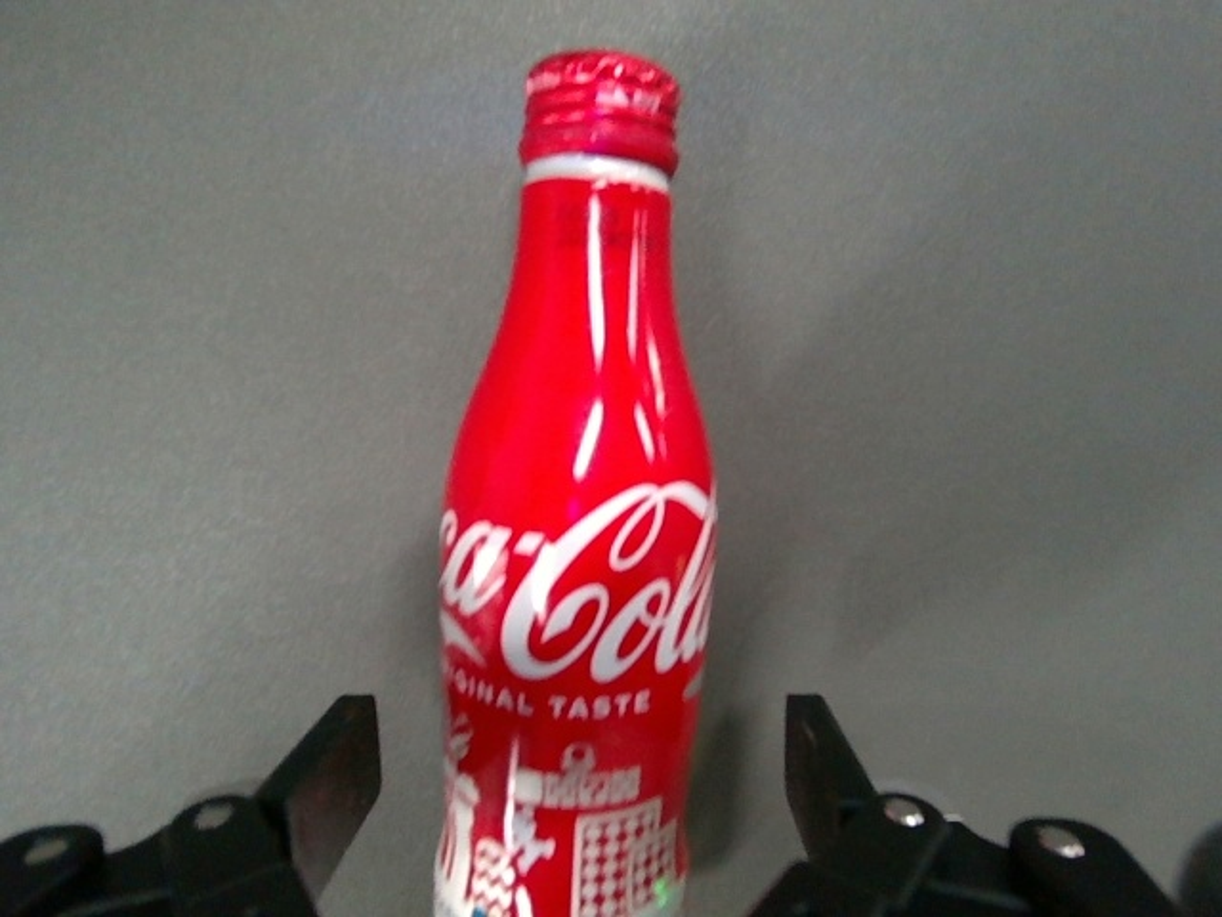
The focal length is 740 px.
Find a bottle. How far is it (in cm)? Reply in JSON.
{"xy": [583, 478], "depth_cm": 11.4}
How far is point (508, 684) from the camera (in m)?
0.12
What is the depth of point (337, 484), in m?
0.16
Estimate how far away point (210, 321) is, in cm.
15.2
